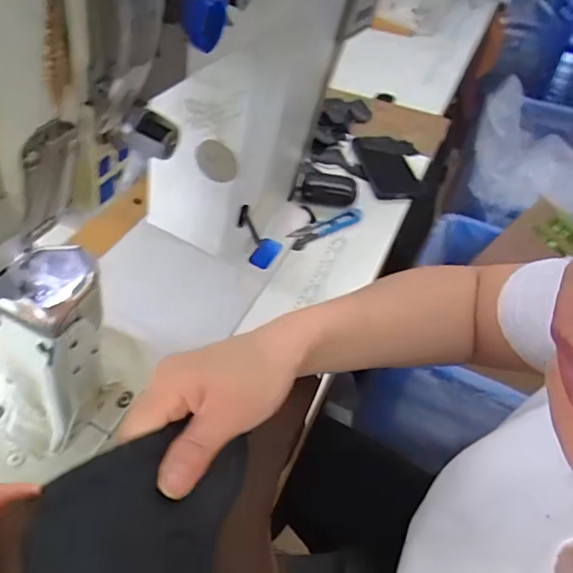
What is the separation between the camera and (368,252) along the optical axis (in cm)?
68.8

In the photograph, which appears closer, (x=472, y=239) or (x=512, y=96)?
(x=472, y=239)

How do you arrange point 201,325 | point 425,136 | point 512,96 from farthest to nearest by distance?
point 512,96, point 425,136, point 201,325

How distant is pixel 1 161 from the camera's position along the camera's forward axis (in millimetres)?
198

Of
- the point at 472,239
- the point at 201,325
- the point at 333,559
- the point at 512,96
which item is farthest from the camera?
the point at 512,96

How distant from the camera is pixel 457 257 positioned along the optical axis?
44.10 inches

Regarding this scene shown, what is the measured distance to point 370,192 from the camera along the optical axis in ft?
2.57

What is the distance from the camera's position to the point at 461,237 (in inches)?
43.96

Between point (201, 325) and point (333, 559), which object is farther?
point (201, 325)

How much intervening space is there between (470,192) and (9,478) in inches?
45.89

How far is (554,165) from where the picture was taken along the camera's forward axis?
3.819ft

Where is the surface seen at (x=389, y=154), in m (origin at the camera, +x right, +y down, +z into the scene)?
(0.180, -0.232, 0.897)

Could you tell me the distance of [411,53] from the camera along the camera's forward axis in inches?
47.33

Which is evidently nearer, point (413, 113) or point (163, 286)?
point (163, 286)

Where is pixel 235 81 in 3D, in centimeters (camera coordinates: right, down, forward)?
(-4.8, -19.2, 47.9)

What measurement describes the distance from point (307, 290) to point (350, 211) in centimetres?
17.9

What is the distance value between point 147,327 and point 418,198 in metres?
0.46

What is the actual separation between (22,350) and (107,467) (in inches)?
5.34

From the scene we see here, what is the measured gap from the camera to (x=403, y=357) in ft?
1.35

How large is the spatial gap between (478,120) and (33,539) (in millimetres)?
1254

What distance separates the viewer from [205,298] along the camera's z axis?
60.8 cm

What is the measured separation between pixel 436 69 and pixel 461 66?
0.329ft

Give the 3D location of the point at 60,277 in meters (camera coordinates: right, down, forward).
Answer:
(-0.151, -0.006, 0.342)
